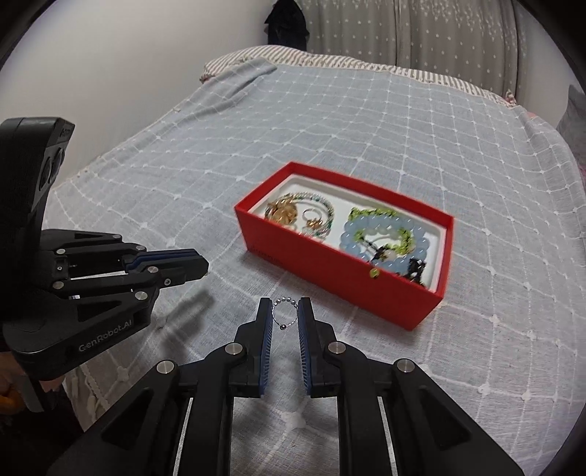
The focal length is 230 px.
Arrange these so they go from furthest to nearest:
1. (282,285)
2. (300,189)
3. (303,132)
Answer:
1. (303,132)
2. (300,189)
3. (282,285)

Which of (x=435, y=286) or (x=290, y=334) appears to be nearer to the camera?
(x=435, y=286)

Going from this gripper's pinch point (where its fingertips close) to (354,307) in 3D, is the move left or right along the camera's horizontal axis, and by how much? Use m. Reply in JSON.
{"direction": "right", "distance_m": 0.058}

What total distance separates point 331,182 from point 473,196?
27.3cm

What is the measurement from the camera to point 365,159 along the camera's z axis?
34.8cm

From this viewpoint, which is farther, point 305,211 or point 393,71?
point 393,71

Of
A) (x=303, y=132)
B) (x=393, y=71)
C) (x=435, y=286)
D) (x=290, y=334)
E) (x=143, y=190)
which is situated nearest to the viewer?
(x=435, y=286)

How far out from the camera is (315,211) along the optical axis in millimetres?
211

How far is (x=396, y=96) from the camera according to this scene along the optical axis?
53.2 centimetres

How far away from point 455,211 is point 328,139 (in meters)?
0.28

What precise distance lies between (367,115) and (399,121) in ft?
0.30

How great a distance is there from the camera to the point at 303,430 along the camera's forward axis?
120 millimetres

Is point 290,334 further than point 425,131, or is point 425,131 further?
point 425,131

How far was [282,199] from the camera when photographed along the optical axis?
22.4 centimetres

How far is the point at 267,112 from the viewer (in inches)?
22.28

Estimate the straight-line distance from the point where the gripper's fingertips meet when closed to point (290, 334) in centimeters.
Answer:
5.6

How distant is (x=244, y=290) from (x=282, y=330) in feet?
0.17

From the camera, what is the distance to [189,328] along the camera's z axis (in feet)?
0.58

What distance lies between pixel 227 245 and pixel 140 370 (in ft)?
0.54

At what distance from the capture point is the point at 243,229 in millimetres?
215

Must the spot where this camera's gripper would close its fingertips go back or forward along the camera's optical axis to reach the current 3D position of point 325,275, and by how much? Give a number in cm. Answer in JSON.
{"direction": "forward", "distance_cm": 5.4}

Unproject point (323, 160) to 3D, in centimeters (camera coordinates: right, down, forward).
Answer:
(6.3, -14.5, 35.1)

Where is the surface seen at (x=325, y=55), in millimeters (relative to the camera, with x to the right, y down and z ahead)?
(167, -815, 684)

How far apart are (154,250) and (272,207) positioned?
0.16m

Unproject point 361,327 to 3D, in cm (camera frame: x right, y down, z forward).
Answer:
(6.3, 6.7, 17.2)

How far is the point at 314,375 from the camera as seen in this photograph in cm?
6.6

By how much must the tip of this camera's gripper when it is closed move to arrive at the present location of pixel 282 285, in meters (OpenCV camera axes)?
(-0.005, -0.001, 0.077)
